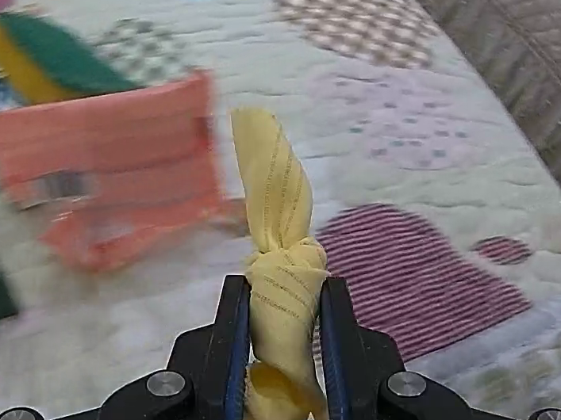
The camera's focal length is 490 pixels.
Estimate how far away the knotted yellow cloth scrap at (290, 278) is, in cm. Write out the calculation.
Actual size ~ 1.9 cm
Edges: (247, 280), (325, 277)
Size in pixels = sqrt((325 - 247)**2 + (280 - 277)**2) = 78 px
Distance = focal length * actual size / size in pixels = 490 * 1.9 / 78 = 11.9 cm
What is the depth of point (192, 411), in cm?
7.3
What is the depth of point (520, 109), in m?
0.91
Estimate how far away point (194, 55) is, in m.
0.30
